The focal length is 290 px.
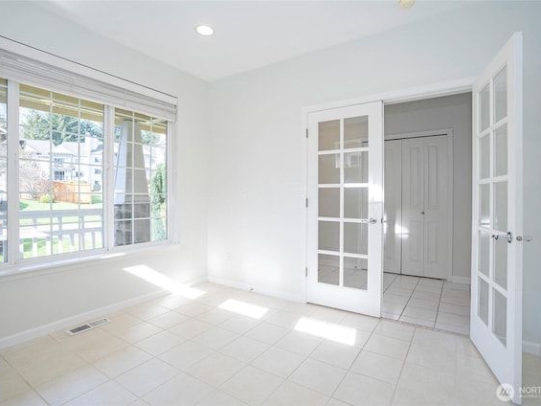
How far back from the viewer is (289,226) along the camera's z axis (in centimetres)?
337

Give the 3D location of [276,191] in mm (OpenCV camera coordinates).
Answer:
(72, -131, 3464)

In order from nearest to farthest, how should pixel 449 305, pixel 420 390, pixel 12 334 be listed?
pixel 420 390 < pixel 12 334 < pixel 449 305

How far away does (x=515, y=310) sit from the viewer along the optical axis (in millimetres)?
1681

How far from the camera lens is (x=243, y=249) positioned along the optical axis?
376 cm

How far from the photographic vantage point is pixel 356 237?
2.99m

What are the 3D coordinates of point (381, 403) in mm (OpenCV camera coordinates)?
(649, 1171, 1679)

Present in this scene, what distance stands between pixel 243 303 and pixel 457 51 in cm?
320

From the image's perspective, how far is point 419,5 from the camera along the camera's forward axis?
7.78 feet

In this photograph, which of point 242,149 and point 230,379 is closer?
point 230,379

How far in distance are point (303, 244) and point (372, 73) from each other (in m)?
1.91

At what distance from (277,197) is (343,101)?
1279mm

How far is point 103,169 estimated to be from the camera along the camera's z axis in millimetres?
3057

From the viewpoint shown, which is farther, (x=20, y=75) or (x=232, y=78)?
(x=232, y=78)

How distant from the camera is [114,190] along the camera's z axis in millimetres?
3147

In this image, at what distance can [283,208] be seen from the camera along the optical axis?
341 centimetres

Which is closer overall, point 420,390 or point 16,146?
point 420,390

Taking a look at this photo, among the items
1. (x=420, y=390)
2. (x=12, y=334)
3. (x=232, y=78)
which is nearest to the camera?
(x=420, y=390)

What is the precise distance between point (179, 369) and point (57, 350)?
1038 millimetres

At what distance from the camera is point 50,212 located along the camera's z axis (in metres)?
2.67

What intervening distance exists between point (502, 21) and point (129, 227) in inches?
156

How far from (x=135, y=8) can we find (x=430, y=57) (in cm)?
259

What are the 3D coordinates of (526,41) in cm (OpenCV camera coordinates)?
(197, -124, 218)
